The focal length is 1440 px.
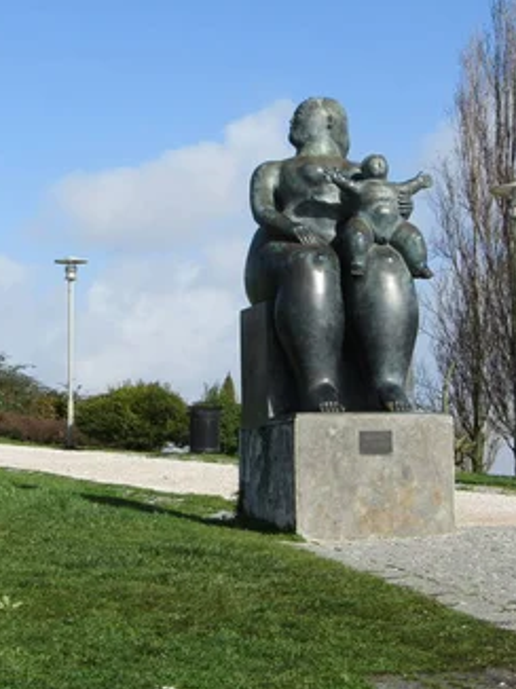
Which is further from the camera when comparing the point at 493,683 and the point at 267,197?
the point at 267,197

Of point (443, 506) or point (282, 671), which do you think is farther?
point (443, 506)

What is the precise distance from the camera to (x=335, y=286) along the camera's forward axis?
9706 millimetres

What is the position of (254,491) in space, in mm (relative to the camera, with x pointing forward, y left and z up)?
(10344, 22, -1055)

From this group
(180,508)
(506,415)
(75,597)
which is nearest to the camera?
(75,597)

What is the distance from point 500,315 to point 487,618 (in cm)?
2140

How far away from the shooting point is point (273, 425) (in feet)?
32.2

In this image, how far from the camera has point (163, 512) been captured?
36.2 ft

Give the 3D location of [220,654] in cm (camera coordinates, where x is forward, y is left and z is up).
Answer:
(534, 14, -115)

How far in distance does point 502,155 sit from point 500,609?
22274 mm

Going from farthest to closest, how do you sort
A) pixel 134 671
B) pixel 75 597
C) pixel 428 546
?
pixel 428 546 → pixel 75 597 → pixel 134 671

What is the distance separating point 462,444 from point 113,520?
1838cm

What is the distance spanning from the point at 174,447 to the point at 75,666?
2435 cm

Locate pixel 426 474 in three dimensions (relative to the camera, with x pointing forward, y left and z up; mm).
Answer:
(9528, -1116, -864)

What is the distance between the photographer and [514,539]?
29.8 feet

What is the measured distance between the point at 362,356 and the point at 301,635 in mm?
4305

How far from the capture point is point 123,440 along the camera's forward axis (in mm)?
29087

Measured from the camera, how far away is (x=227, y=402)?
28.0 meters

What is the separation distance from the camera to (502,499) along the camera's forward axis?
14730 millimetres

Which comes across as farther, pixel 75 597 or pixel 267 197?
pixel 267 197

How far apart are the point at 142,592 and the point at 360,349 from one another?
370 centimetres

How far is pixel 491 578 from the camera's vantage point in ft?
24.0

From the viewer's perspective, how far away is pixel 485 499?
14.6m
